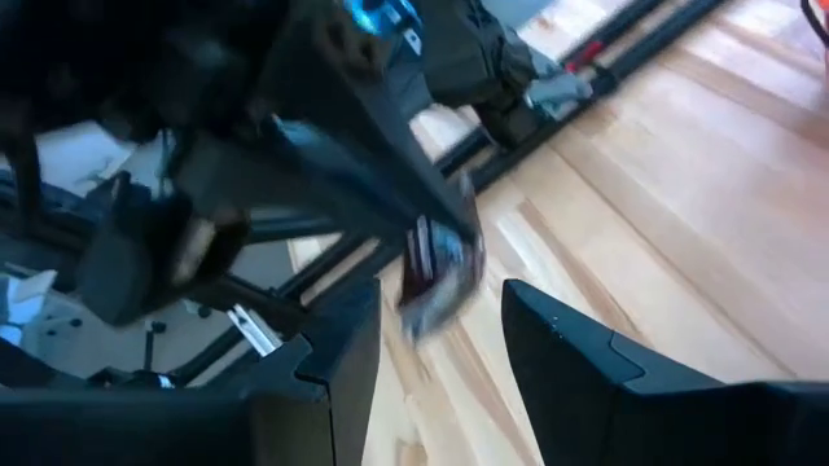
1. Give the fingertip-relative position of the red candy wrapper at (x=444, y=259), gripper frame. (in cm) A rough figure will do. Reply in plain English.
I can touch the red candy wrapper at (x=444, y=259) with my fingertips by moving 0 cm left, 1 cm up and 1 cm forward.
